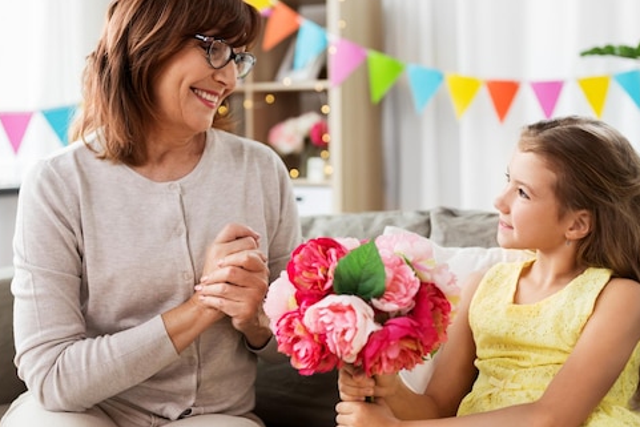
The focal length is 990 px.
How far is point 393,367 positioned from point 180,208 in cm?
62

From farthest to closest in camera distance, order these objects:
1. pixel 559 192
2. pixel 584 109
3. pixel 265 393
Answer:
pixel 584 109 > pixel 265 393 > pixel 559 192

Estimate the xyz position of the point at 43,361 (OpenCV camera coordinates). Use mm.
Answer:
(-469, 250, 1680)

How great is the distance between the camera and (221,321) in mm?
1802

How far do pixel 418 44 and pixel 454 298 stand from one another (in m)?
2.85

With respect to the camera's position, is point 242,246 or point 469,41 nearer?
point 242,246

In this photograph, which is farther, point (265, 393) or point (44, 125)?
point (44, 125)

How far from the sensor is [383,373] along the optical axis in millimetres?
1344

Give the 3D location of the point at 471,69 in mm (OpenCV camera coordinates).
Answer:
(613, -580, 3995)

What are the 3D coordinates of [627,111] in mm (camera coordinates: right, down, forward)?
(1141, -380, 3663)

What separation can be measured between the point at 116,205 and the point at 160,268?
0.14 m

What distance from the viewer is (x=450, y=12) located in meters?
4.12

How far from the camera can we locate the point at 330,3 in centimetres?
400

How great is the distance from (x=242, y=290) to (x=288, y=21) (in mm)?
2567

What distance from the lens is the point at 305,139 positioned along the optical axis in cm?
422

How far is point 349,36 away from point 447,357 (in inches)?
96.7

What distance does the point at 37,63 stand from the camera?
3.89m

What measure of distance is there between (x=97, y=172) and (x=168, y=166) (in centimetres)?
13

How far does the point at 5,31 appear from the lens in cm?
382

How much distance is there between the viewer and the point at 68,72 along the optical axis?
400 cm

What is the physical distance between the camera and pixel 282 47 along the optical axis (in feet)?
14.3

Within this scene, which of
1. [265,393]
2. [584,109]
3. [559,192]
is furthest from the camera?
[584,109]

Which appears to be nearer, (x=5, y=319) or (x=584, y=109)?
(x=5, y=319)
